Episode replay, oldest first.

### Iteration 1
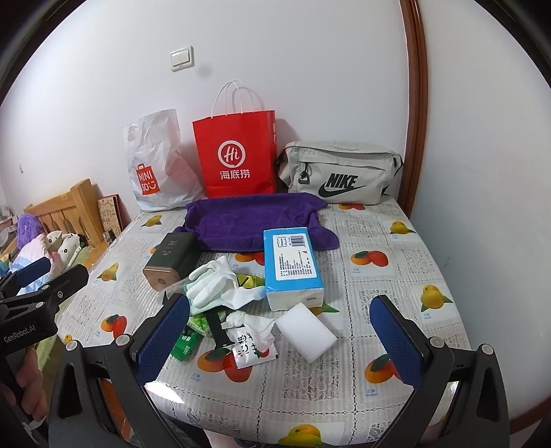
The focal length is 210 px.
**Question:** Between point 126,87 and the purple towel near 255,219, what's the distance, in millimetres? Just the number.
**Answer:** 780


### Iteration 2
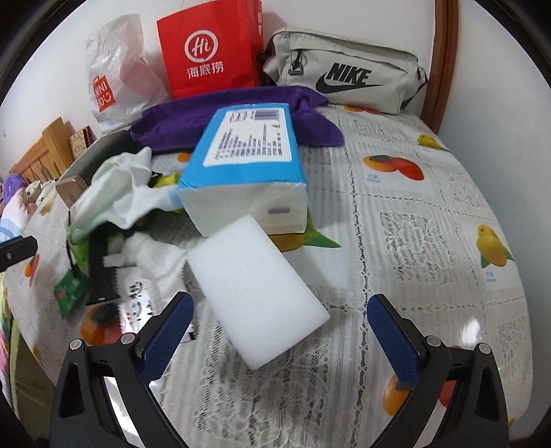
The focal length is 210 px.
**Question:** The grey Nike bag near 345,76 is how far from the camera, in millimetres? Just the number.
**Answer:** 329

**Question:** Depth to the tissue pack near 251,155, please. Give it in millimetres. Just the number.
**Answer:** 143

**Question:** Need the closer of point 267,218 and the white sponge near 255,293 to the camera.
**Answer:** white sponge near 255,293


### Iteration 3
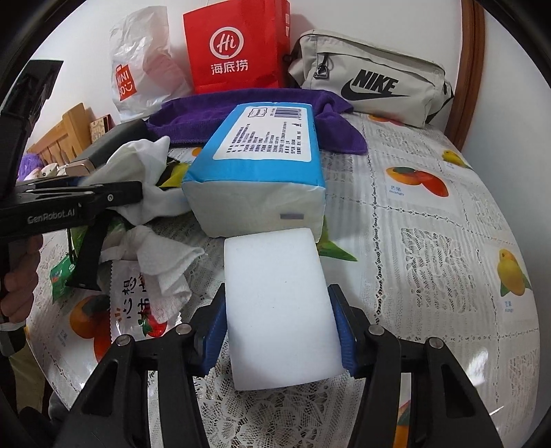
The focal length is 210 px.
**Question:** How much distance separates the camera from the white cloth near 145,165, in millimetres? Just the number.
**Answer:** 143

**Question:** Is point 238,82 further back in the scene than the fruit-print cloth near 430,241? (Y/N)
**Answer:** Y

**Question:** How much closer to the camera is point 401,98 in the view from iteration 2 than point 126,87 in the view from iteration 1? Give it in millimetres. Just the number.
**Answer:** 170

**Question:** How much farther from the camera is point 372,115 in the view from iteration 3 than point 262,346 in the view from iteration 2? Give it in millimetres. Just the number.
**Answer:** 273

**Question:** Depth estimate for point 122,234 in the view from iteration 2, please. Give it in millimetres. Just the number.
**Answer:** 149

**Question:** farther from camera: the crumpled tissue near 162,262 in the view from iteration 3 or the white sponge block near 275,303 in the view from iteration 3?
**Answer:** crumpled tissue

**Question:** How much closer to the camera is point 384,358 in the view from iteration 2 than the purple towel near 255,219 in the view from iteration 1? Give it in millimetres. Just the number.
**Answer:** 456

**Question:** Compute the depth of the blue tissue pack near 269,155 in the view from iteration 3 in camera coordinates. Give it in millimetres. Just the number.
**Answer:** 126

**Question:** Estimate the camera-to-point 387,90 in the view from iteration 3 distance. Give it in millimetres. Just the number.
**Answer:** 310

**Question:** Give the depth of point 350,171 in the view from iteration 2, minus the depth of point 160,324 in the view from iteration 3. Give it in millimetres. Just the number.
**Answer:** 115

